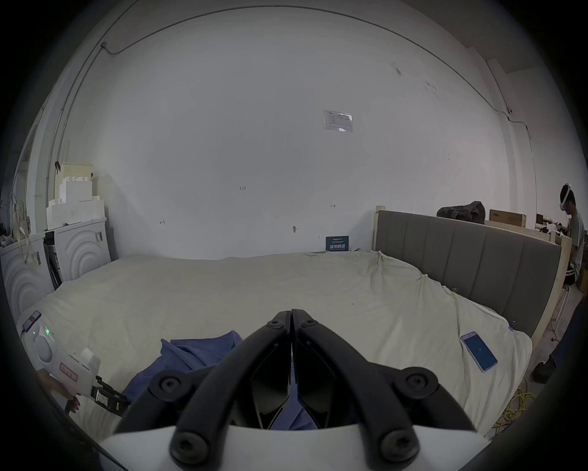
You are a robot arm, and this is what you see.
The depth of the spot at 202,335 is 39.4 centimeters.
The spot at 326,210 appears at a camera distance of 117.1 centimeters.
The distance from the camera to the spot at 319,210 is 116.5 centimeters.
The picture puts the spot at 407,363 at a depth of 28.1 centimeters.
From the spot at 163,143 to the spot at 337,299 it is 148.5 centimeters.
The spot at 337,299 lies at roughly 58.9 centimeters from the camera.
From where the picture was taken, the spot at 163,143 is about 92.5 centimeters away.
